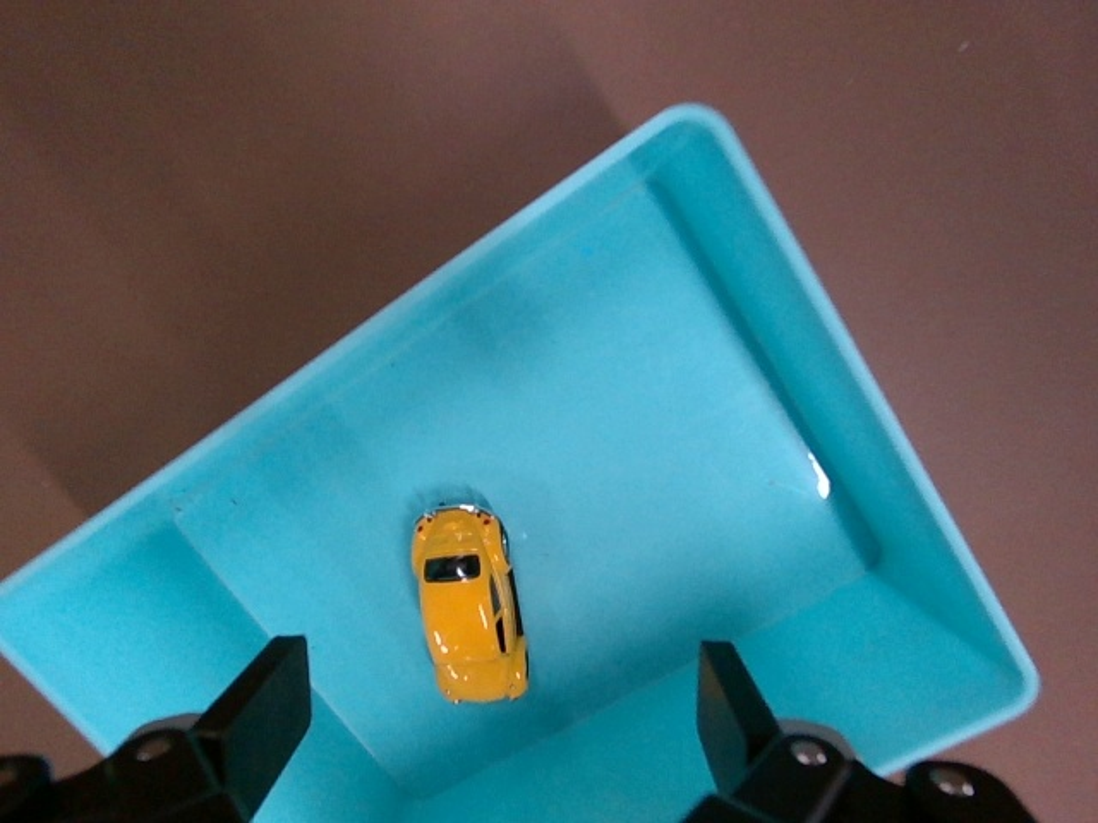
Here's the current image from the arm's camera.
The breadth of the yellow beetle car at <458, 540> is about 0.05 m.
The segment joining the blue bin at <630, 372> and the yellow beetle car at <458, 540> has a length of 0.11 m.
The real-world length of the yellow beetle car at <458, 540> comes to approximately 0.10 m.
